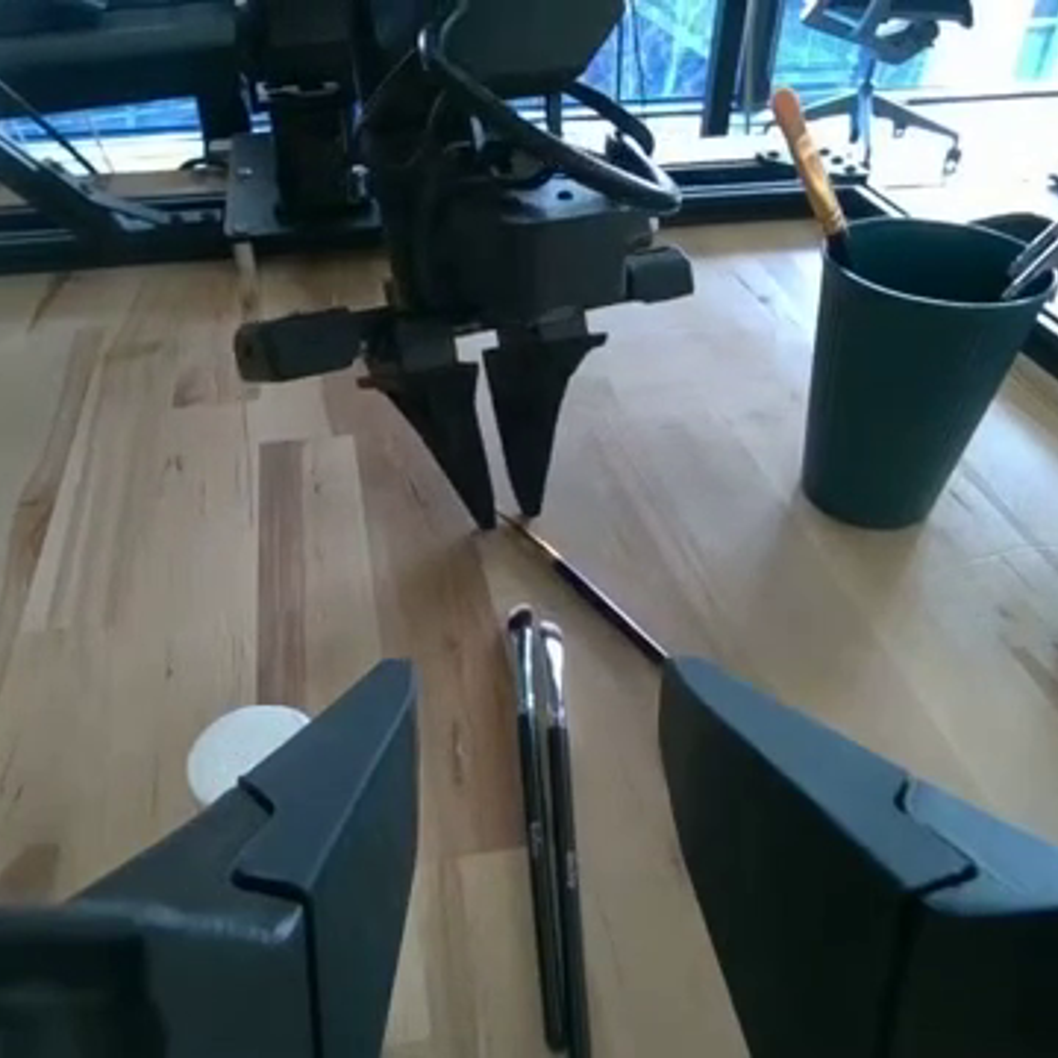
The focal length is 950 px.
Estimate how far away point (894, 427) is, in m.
0.36
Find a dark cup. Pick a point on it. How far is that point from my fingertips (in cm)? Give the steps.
Where the fingertips would meet: pixel (559, 691), depth ≈ 10.9 cm
Dark cup: pixel (921, 336), depth ≈ 33.0 cm
Forward = object depth - fingertip depth = 33.0 - 10.9 = 22.1 cm
Right of the fingertips ≈ 14.8 cm
Down from the fingertips ≈ -8.6 cm
Straight-line distance = √(forward² + right² + down²) = √(22.1² + 14.8² + (-8.6)²) = 28.0 cm
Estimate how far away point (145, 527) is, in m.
0.40
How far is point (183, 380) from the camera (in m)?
0.49
